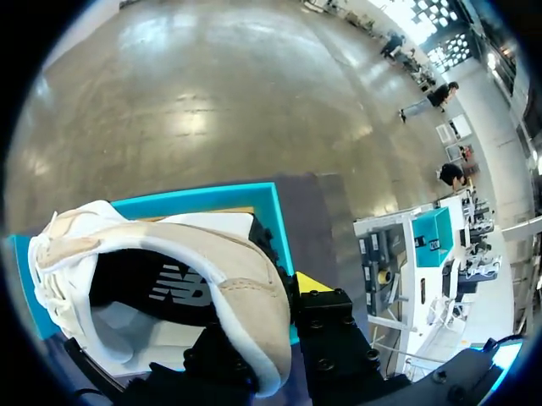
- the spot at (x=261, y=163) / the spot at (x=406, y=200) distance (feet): 7
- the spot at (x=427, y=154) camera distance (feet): 10
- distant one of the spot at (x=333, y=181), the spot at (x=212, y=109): spot at (x=212, y=109)
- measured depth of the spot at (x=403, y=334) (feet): 5
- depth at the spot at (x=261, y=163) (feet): 4
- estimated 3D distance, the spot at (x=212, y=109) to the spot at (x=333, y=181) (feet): 4
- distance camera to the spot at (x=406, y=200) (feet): 7
